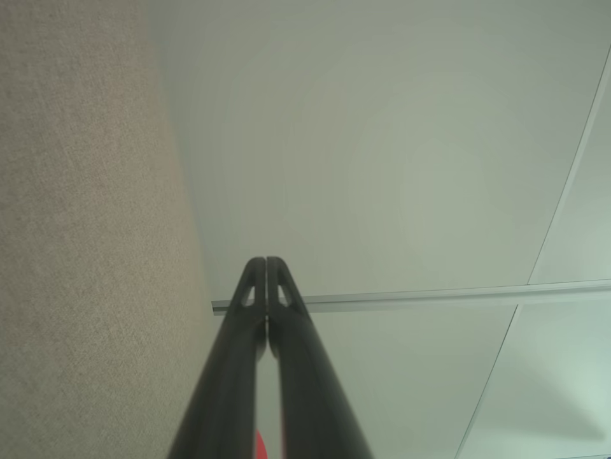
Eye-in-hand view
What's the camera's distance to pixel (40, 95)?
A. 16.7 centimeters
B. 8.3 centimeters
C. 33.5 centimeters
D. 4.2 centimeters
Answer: A
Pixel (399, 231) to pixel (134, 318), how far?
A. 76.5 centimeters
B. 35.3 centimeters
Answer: A
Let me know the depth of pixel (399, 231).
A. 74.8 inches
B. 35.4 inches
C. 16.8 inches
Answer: B
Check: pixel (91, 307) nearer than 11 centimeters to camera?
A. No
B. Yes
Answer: A
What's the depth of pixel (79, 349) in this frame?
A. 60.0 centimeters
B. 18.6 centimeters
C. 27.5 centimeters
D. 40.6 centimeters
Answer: B
